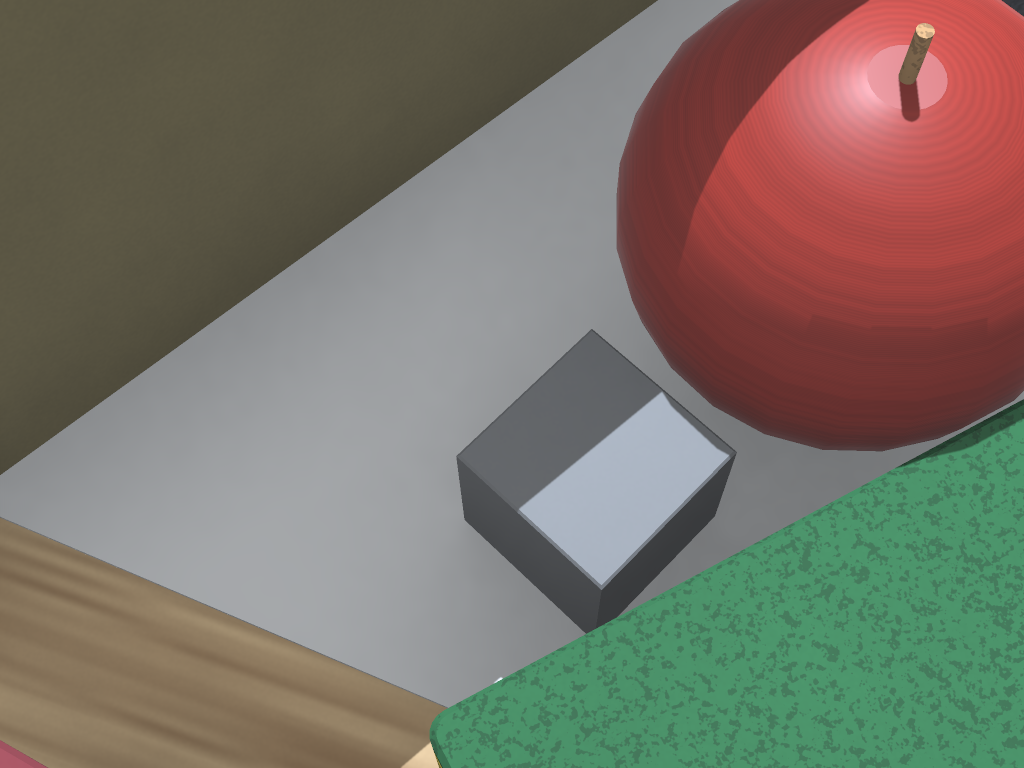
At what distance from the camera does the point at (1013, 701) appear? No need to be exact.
8 inches
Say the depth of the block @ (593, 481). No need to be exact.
9 inches
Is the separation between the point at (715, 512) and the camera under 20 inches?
yep
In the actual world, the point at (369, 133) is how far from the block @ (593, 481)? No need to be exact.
3 inches
